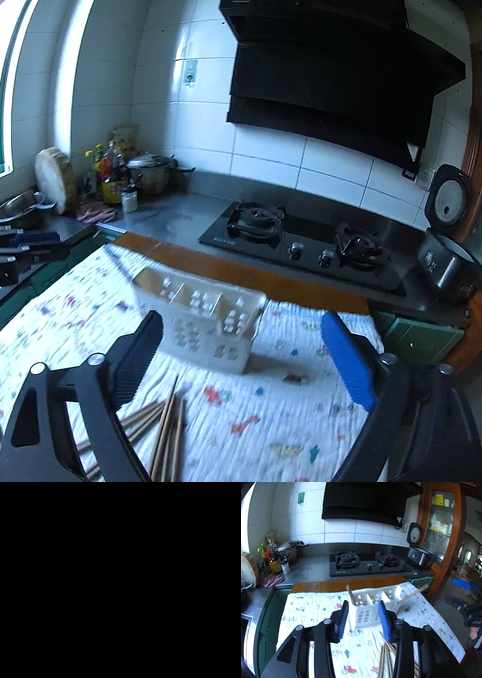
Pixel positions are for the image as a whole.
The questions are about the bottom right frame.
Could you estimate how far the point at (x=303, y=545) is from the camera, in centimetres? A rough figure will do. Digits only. 78
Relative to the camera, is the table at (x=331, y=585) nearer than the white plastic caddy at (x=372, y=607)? Nope
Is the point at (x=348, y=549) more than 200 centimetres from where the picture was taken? Nope
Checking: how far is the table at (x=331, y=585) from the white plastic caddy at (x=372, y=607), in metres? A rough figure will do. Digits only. 0.34
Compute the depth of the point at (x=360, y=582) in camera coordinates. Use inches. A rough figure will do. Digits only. 23
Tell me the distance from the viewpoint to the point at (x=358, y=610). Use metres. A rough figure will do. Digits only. 0.27
